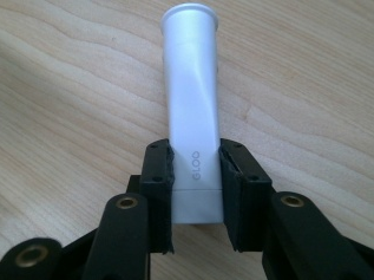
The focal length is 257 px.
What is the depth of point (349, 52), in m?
0.146
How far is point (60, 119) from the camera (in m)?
0.130
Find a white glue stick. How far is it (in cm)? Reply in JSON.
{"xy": [191, 106], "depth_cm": 9.7}
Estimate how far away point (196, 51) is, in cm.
9.7
